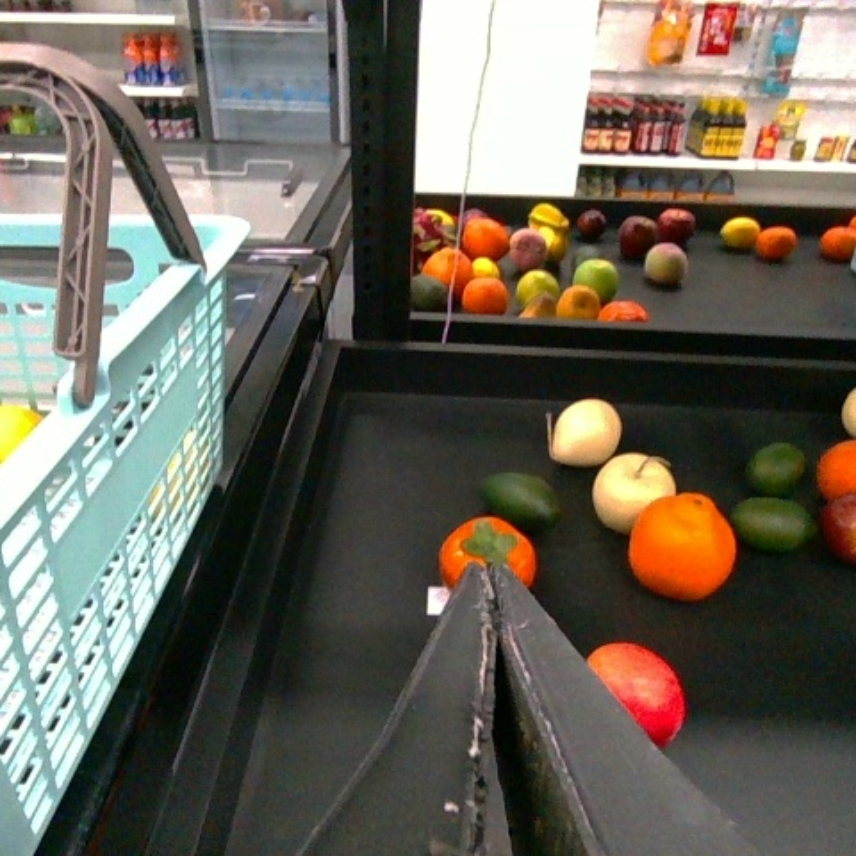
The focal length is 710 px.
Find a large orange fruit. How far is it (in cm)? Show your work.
Pixel: (682, 543)
Opposite edges: (628, 546), (735, 546)
Size in the image = 735 - 628 = 107 px
Real size ≈ 9.5 cm
Depth = focal length · real size / size in the image = 710 · 9.5 / 107 = 63.0 cm
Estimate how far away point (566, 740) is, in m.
0.066
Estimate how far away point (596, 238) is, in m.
1.693
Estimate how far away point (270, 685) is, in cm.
57.5
